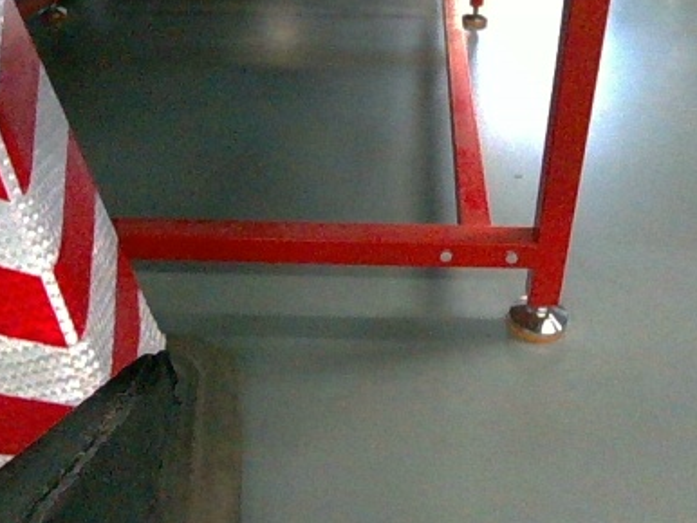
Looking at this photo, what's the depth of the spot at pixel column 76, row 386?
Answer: 588 millimetres
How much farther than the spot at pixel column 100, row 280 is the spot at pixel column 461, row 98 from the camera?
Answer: 642 millimetres
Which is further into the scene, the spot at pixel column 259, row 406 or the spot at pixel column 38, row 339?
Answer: the spot at pixel column 259, row 406
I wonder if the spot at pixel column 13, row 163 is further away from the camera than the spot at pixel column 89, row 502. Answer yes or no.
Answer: yes
